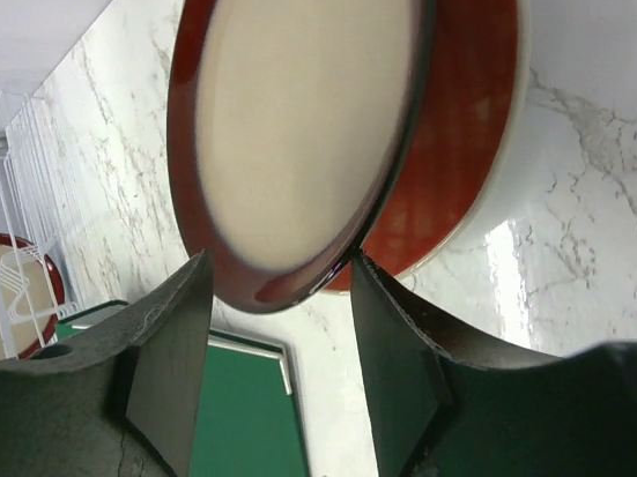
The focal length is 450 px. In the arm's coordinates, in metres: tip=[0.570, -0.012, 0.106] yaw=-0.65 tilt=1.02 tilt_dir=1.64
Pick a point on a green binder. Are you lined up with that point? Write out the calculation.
Green binder: at (249, 427)
Where the gripper would land, going straight down: (397, 229)
Offset right in the image ≈ -0.128 m
Offset up in the image ≈ -0.172 m
Image right, in the arm's axes = (cos(yaw), sin(yaw)) = (cos(-0.65), sin(-0.65)) = (0.796, -0.605)
Image up, in the arm's axes = (-sin(yaw), cos(yaw)) = (0.605, 0.796)
Move = offset right * image right + offset up * image up = -0.128 * (0.796, -0.605) + (-0.172) * (0.605, 0.796) = (-0.206, -0.059) m
Goal = tip + move = (0.570, -0.012) + (-0.206, -0.059) = (0.364, -0.071) m
Length of the move = sqrt((-0.206)^2 + (-0.059)^2) = 0.214 m
Lined up (within 0.02 m)? 0.214 >= 0.02, so no
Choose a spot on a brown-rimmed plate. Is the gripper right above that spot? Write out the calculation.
Brown-rimmed plate: at (251, 289)
Where the gripper would land, going straight down: (397, 229)
Offset right in the image ≈ -0.056 m
Offset up in the image ≈ -0.032 m
Image right, in the arm's axes = (cos(yaw), sin(yaw)) = (cos(-0.65), sin(-0.65)) = (0.796, -0.605)
Image up, in the arm's axes = (-sin(yaw), cos(yaw)) = (0.605, 0.796)
Move = offset right * image right + offset up * image up = -0.056 * (0.796, -0.605) + (-0.032) * (0.605, 0.796) = (-0.064, 0.008) m
Goal = tip + move = (0.570, -0.012) + (-0.064, 0.008) = (0.506, -0.004) m
Length of the move = sqrt((-0.064)^2 + 0.008^2) = 0.064 m
Lined up (within 0.02 m)? 0.064 >= 0.02, so no
